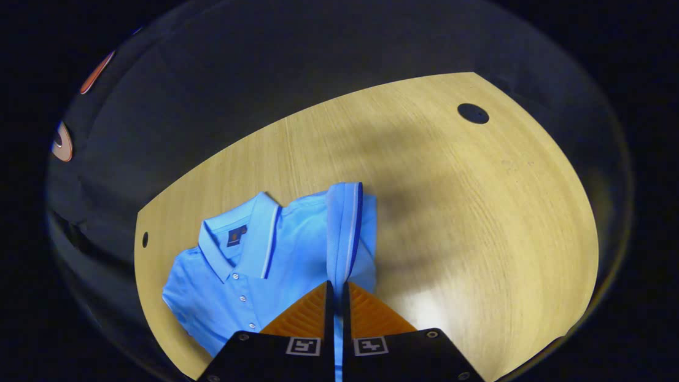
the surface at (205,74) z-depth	0.169m
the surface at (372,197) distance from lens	0.214m
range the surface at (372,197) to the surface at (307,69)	0.222m
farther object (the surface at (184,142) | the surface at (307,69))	the surface at (184,142)
